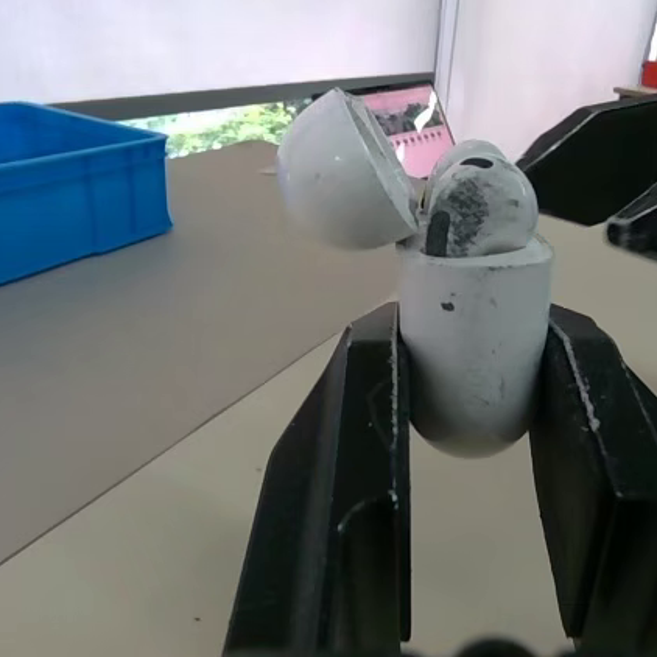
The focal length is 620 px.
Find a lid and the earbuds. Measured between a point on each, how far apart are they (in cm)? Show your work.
Lid: pixel (340, 190), depth ~ 7.1 cm
Earbuds: pixel (480, 204), depth ~ 7.5 cm
Offset in the image plane ~ 1.7 cm
Depth offset = 7.5 - 7.1 = 0.4 cm
Straight-line distance = sqrt(offset in the image plane**2 + depth offset**2) = sqrt(1.7**2 + 0.4**2) = 1.7 cm
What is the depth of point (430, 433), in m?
0.083
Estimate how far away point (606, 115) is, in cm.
14.3
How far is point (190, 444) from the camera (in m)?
0.283
